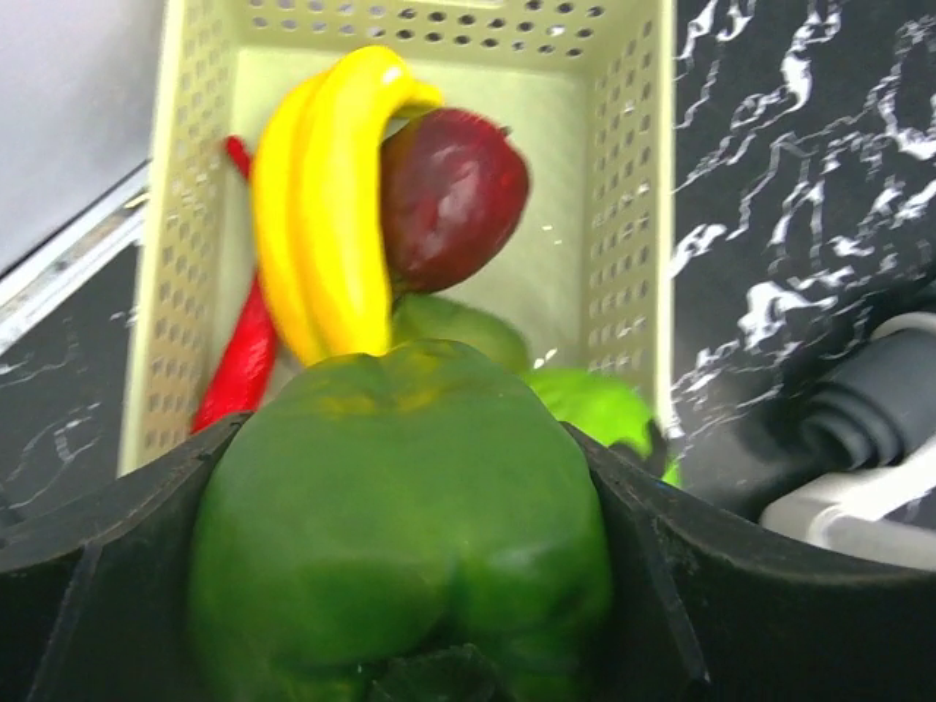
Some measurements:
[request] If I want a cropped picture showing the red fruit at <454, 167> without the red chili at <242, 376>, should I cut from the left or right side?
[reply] left
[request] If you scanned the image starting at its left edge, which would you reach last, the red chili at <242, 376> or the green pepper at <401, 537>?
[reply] the green pepper
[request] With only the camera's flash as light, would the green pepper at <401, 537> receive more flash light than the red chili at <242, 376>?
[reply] yes
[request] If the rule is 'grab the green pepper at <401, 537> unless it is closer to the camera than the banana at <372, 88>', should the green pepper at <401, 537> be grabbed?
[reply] no
